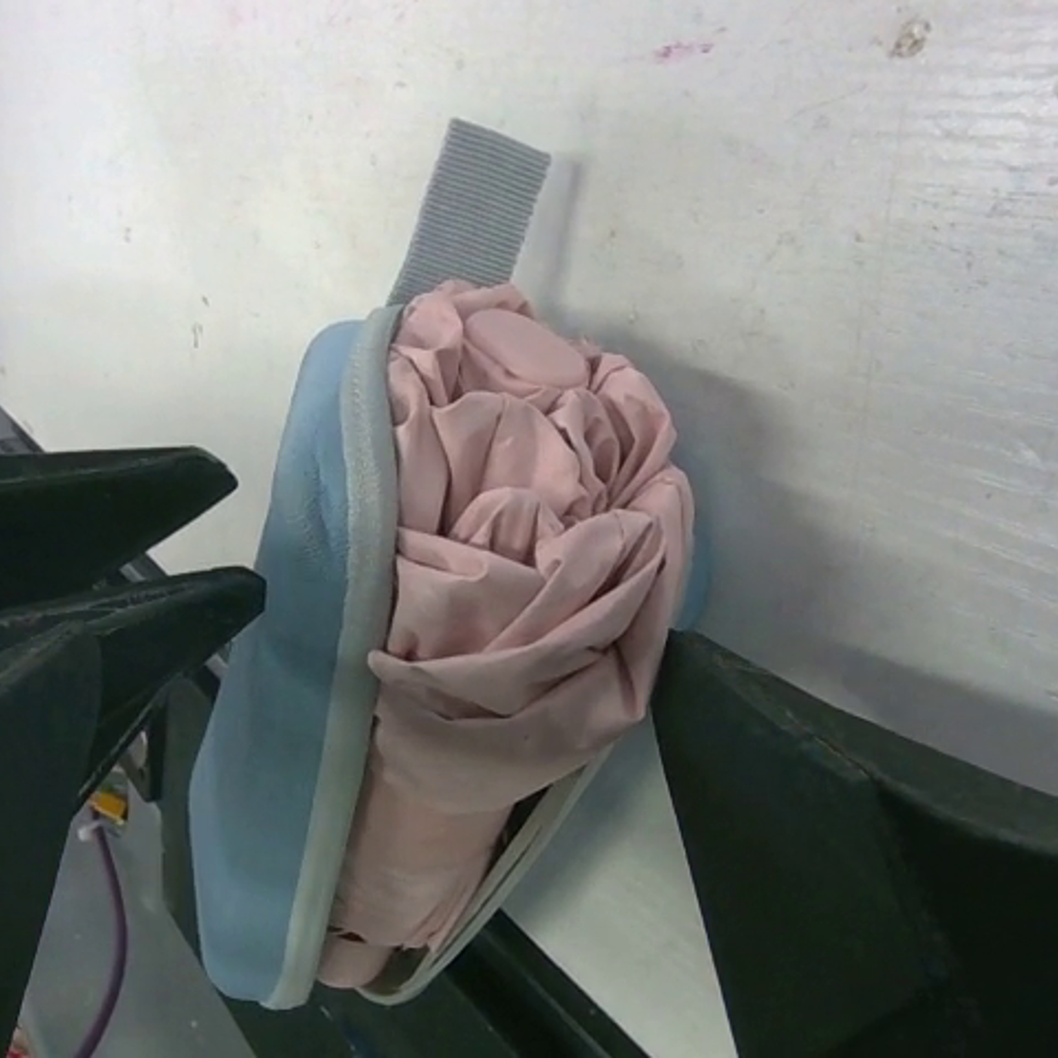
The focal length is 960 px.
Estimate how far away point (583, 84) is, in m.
0.184
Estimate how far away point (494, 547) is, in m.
0.138
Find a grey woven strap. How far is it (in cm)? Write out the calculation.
Location: (488, 175)
Endpoints: (422, 210), (522, 245)
Span in the image = √((522 - 422)² + (245 - 210)²) = 106 px
Physical span ≈ 2.1 cm
Depth = focal length · physical span / span in the image = 960 · 2.1 / 106 = 19.0 cm
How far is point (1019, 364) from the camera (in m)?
0.125
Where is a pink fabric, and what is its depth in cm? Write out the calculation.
Location: (547, 501)
Endpoints: (392, 632), (657, 662)
Span in the image = √((657 - 392)² + (662 - 632)²) = 267 px
Physical span ≈ 3.8 cm
Depth = focal length · physical span / span in the image = 960 · 3.8 / 267 = 13.7 cm
